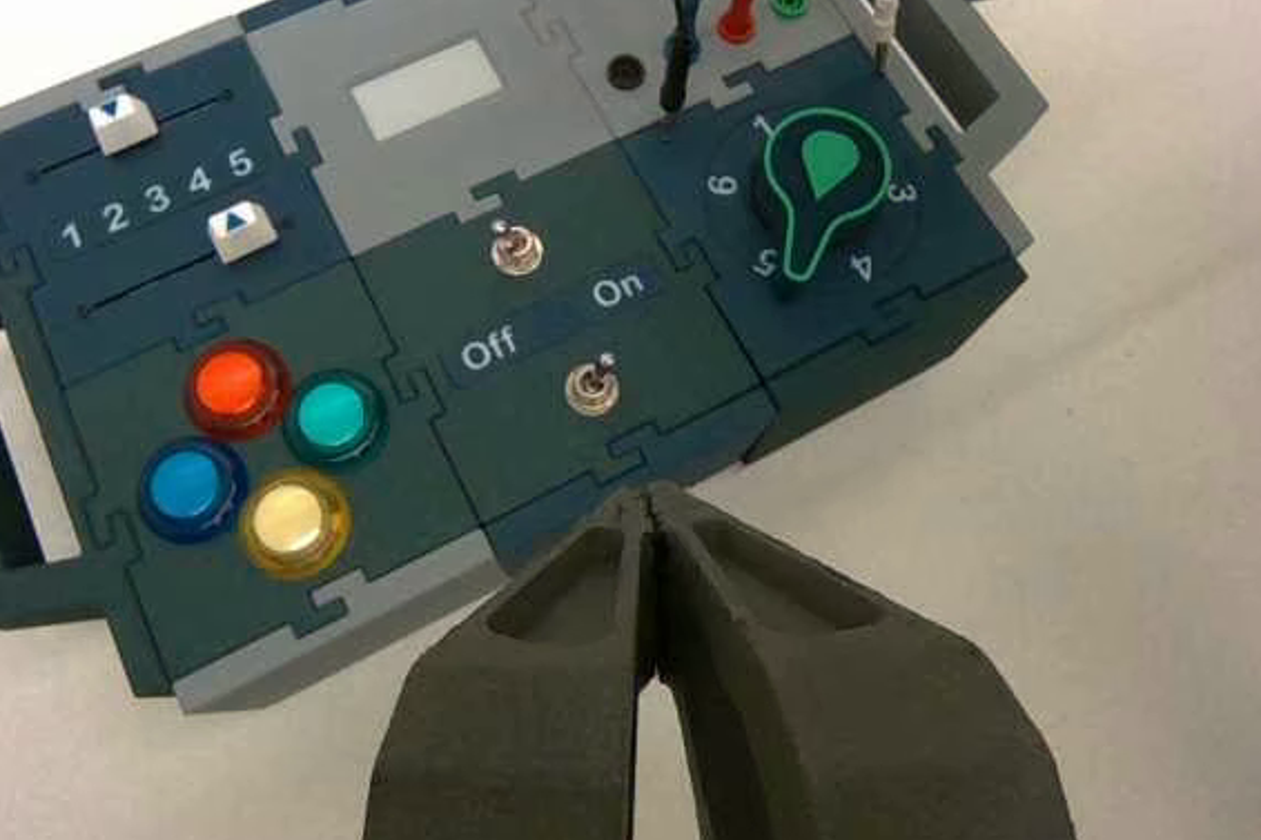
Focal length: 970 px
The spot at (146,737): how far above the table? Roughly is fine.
The spot at (146,737) is 0 millimetres above the table.

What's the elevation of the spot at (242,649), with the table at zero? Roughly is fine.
Relative to the table, the height of the spot at (242,649) is 85 millimetres.

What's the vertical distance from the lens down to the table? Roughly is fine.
The lens's height over the table is 380 millimetres.

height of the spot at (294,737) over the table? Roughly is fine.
Measured up from the table, the spot at (294,737) is at 0 millimetres.

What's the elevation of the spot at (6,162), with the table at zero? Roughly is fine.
The spot at (6,162) is 88 millimetres above the table.

